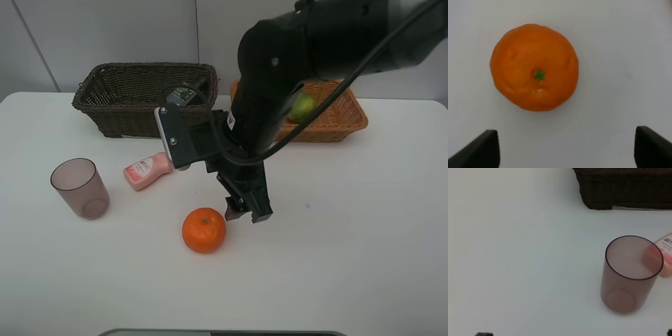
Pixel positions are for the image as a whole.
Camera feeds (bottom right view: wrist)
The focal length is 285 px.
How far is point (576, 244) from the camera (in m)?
0.472
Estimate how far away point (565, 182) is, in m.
0.576
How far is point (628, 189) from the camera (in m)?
0.481
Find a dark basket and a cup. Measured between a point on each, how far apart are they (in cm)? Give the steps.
Dark basket: at (645, 183), depth ~ 46.9 cm
Cup: at (632, 273), depth ~ 38.3 cm
Gap in the image plane ~ 15.1 cm
Depth gap = 46.9 - 38.3 = 8.6 cm
Distance = sqrt(gap in the image plane**2 + depth gap**2) = sqrt(15.1**2 + 8.6**2) = 17.4 cm
